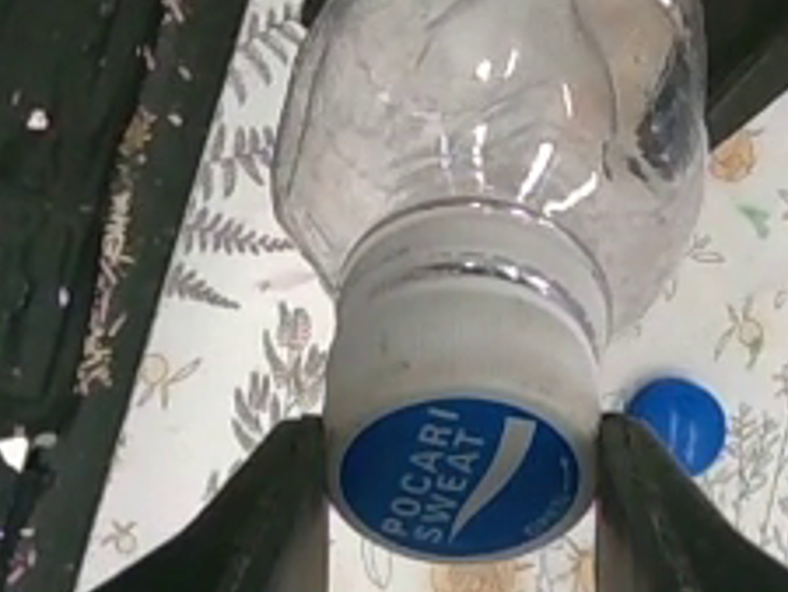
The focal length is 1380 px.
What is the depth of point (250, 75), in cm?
41.2
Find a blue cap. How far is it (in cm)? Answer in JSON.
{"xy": [695, 418], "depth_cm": 42.0}
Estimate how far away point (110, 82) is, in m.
0.409
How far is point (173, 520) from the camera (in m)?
0.409
